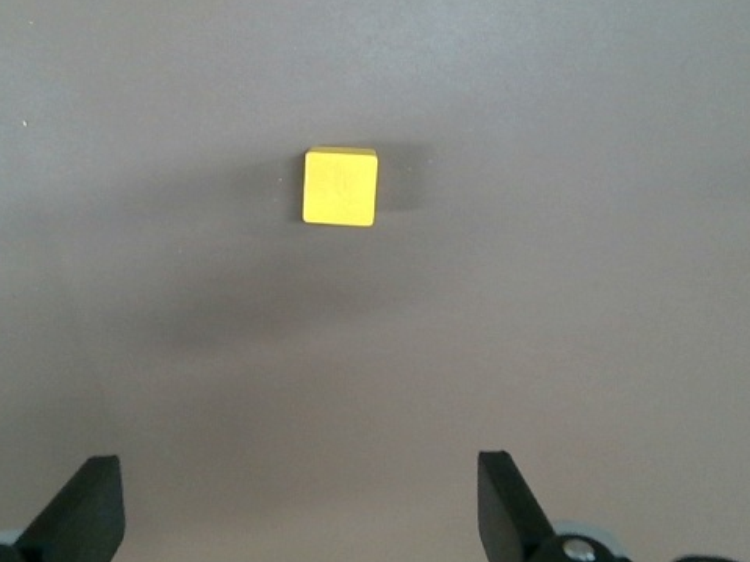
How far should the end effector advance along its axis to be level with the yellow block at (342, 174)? 0.277 m
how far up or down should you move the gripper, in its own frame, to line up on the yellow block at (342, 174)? 0.077 m up
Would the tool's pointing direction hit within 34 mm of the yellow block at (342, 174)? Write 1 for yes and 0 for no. 0
